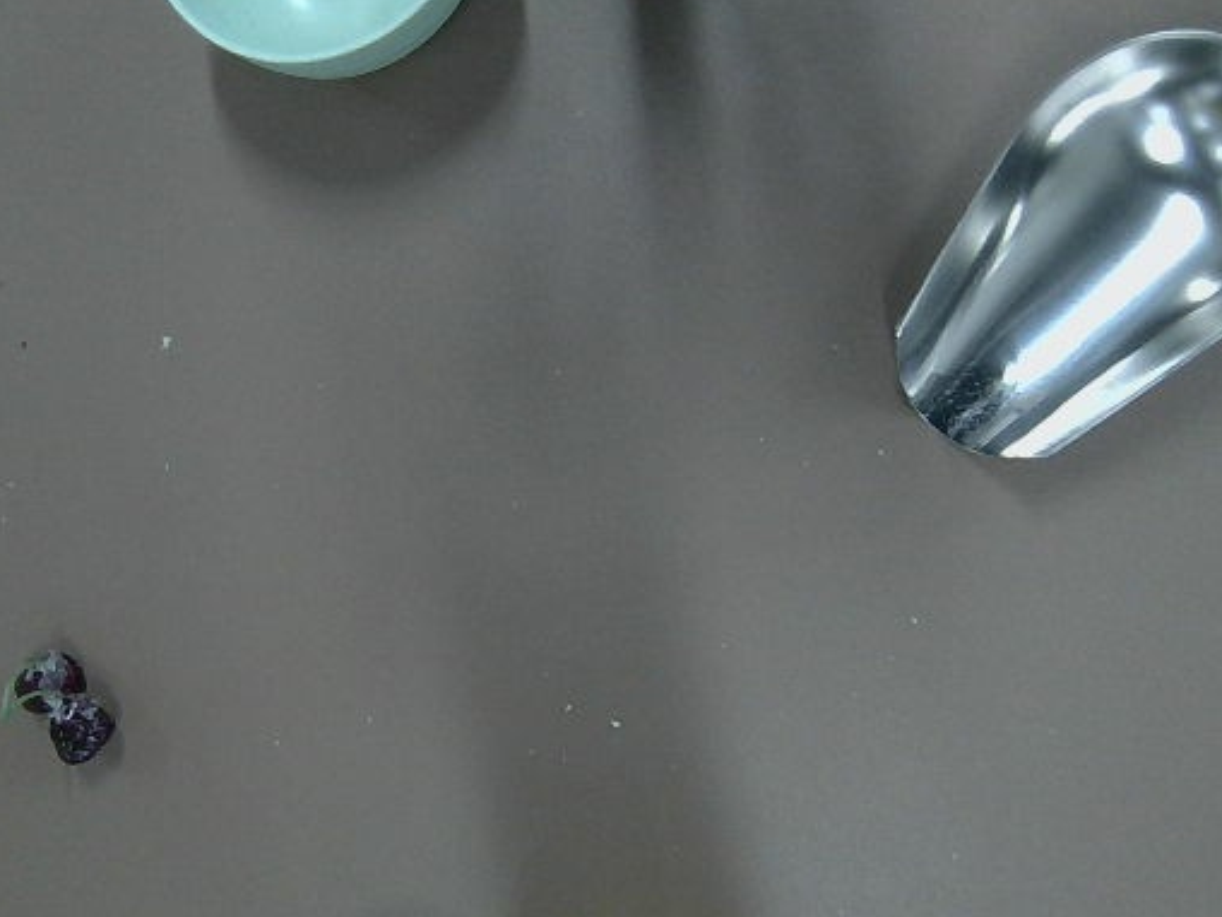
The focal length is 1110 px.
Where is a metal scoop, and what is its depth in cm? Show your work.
Pixel: (1143, 215)
Edge pixels: (1045, 98), (1218, 339)
Apparent span = √((1218 − 1045)² + (339 − 98)²) = 297 px
Physical span ≈ 9.8 cm
Depth = focal length × physical span ÷ apparent span = 1110 × 9.8 ÷ 297 = 36.6 cm
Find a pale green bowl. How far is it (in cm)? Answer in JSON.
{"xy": [304, 25], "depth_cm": 44.9}
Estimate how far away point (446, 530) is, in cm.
44.5
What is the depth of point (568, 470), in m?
0.43
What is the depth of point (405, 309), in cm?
44.9
